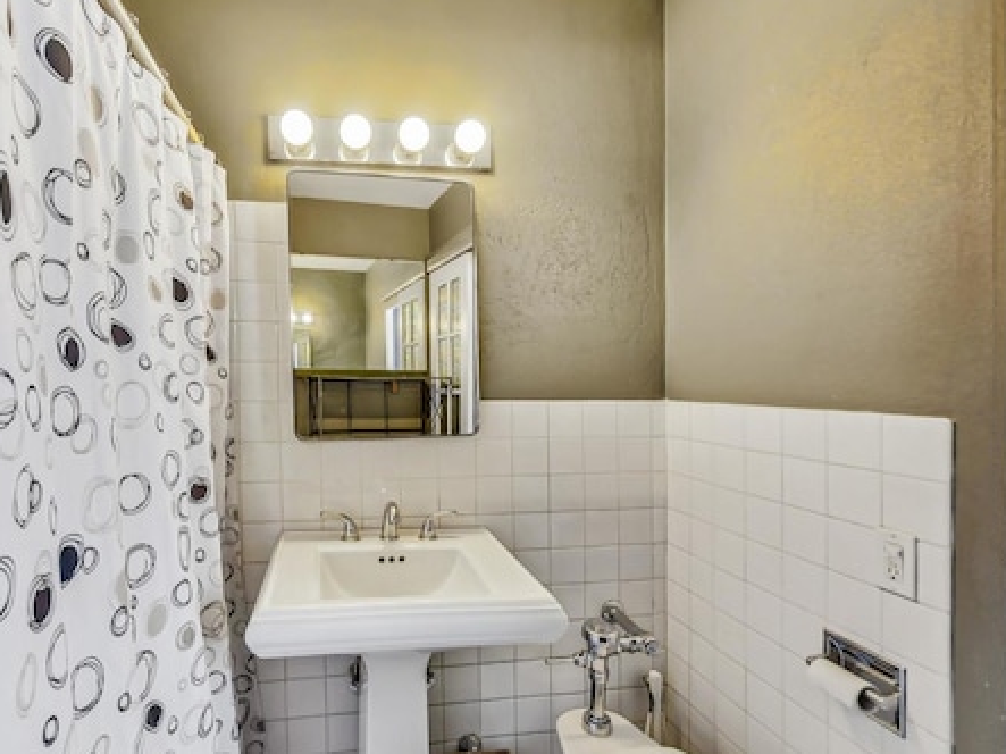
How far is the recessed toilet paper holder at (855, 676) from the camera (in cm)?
116.2
